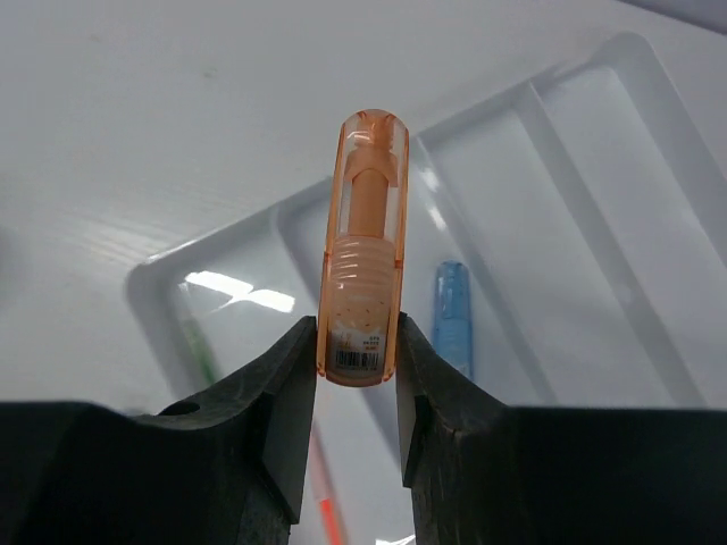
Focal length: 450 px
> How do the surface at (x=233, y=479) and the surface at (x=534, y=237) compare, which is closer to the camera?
The surface at (x=233, y=479)
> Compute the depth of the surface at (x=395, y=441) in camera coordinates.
Approximately 288 millimeters
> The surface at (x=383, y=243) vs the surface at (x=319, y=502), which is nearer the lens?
The surface at (x=383, y=243)
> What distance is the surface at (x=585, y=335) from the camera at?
Approximately 298 millimeters
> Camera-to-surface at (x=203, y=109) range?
Approximately 302 millimeters
